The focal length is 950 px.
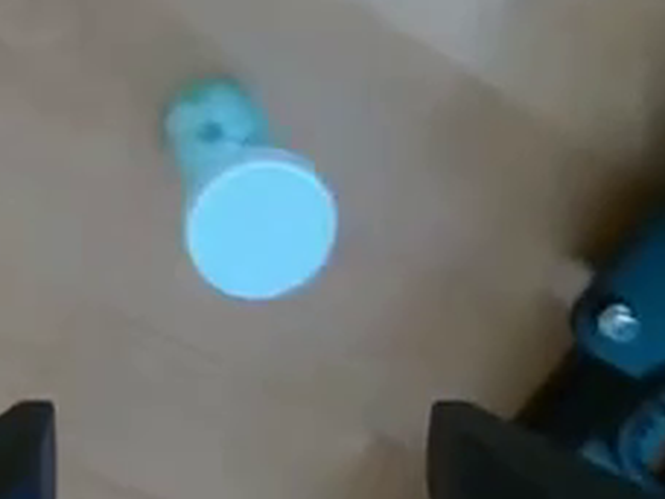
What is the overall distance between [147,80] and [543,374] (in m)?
0.137

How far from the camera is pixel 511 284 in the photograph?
10.13 inches

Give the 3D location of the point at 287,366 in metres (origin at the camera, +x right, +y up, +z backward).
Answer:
(-0.013, -0.031, -0.253)

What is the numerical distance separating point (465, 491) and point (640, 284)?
0.140 m

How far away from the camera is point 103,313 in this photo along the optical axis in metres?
0.235

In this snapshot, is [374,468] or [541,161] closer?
[541,161]

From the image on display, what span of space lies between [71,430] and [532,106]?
144 millimetres

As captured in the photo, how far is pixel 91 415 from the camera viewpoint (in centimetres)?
24.7

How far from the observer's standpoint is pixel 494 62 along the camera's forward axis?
22.9 centimetres

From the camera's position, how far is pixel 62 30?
20.2cm

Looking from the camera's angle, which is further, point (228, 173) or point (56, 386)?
point (56, 386)

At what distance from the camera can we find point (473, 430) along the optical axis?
0.343ft

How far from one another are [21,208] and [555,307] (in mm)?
142

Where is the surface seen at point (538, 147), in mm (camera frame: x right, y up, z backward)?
(48, 25, -241)

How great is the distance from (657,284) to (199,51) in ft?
0.388

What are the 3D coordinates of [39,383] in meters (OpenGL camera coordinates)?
(-0.077, -0.035, -0.239)

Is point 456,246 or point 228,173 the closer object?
point 228,173

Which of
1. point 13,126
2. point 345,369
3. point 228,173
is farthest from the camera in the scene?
point 345,369

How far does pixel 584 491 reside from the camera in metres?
0.084

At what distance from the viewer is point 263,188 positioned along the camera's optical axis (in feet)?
0.516

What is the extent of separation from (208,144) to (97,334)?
0.236 ft

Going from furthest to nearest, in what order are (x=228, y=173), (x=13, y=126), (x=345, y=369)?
(x=345, y=369) > (x=13, y=126) > (x=228, y=173)

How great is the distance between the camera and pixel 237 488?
269 mm
